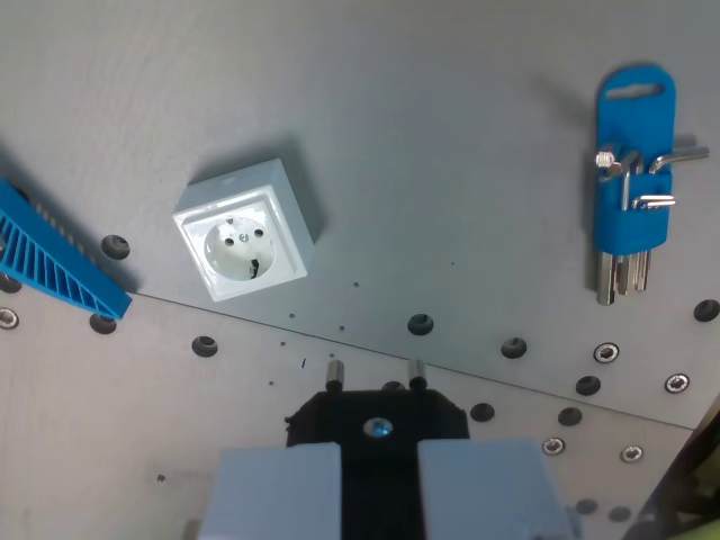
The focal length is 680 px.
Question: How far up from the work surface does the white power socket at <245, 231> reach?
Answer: about 4.8 cm

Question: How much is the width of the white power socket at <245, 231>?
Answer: about 6.9 cm

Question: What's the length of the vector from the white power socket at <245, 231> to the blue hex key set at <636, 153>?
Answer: about 22.9 cm

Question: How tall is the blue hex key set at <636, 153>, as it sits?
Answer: about 4.6 cm

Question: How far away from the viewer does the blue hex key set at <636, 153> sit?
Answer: about 39.1 cm

